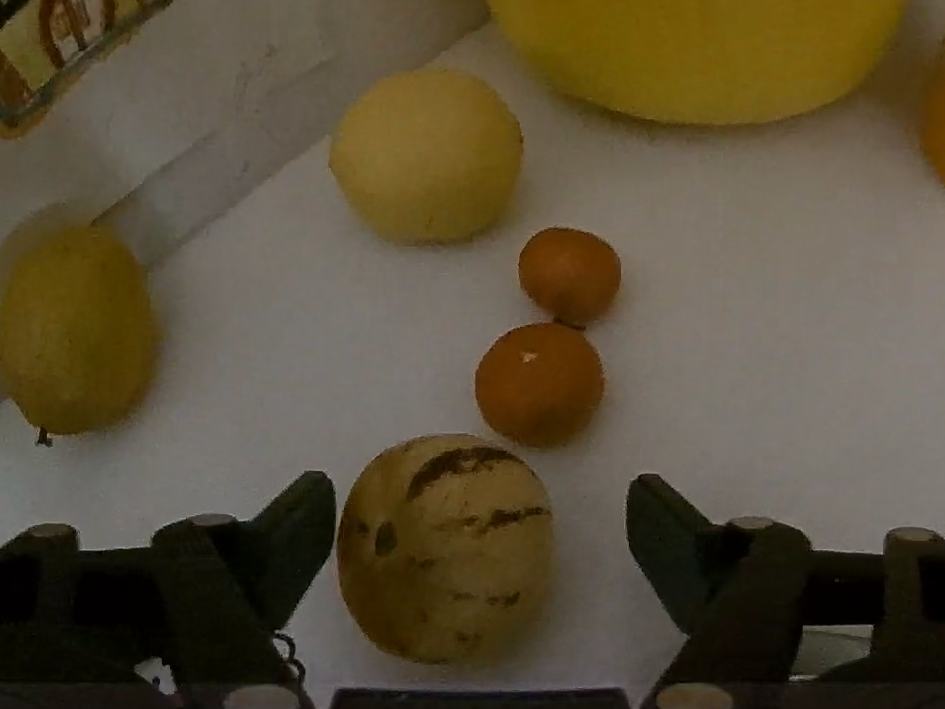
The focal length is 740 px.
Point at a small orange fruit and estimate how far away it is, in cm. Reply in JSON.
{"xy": [539, 378], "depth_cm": 18.2}
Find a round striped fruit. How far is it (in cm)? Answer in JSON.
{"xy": [446, 530], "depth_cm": 13.9}
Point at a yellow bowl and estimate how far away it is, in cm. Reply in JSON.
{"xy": [699, 29], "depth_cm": 20.0}
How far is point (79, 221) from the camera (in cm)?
22.7
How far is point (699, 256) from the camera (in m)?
0.23
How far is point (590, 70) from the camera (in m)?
0.24
